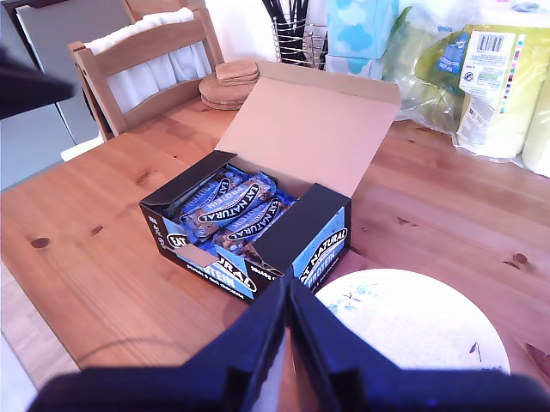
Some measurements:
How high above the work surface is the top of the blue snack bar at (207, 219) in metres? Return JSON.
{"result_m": 0.080}
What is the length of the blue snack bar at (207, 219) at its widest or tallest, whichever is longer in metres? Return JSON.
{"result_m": 0.128}
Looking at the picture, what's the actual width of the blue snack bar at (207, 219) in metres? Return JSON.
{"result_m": 0.036}
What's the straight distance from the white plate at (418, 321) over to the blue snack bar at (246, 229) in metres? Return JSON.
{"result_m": 0.221}
